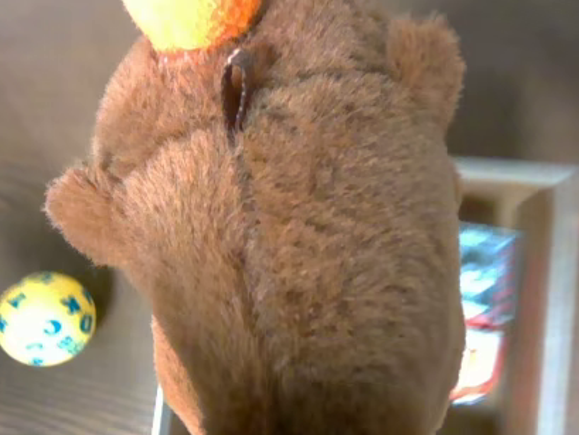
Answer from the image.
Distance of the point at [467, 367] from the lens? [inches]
9 in
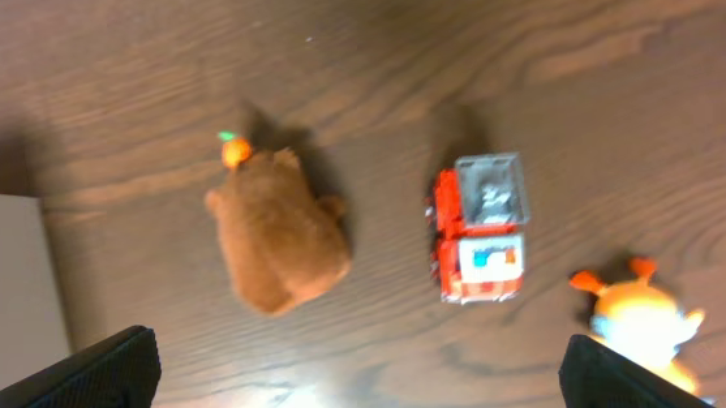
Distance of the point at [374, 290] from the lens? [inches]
13 in
